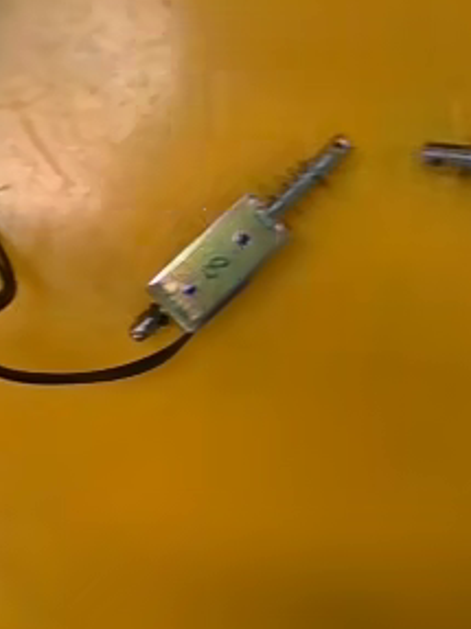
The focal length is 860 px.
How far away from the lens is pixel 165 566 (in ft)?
0.665

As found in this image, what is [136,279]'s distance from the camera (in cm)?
19.5

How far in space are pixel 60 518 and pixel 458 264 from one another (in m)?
0.109

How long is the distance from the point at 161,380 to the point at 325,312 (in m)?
0.040

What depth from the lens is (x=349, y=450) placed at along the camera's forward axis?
201 millimetres

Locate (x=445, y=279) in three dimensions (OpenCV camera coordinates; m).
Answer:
(0.046, -0.008, 0.197)

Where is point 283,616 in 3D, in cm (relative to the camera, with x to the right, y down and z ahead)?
(1.1, 7.2, 20.5)

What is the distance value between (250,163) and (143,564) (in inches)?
3.80

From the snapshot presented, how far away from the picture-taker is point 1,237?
193mm

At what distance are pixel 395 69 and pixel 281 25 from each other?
1.04 inches

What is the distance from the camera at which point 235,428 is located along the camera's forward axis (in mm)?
200

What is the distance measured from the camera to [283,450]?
20.0 centimetres

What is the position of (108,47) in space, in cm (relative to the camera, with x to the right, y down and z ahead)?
(-2.8, -5.9, 18.9)

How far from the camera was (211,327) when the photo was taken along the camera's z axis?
0.646 ft

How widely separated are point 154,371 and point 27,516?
46 millimetres

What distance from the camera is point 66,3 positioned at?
7.40 inches

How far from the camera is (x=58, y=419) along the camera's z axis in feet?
0.650

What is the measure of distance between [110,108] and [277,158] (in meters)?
0.039
